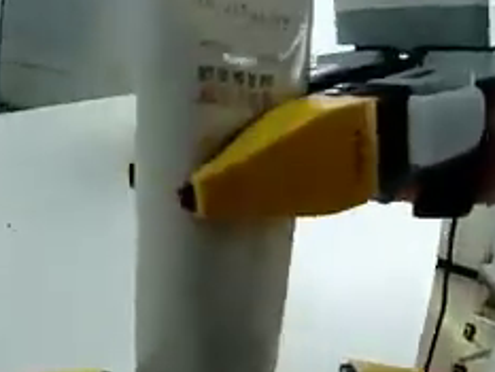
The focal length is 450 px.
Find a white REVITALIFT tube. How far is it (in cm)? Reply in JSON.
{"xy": [226, 3], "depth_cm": 9.7}
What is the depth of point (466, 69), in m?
0.138
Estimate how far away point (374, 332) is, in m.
0.521
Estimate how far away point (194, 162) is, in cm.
9.7
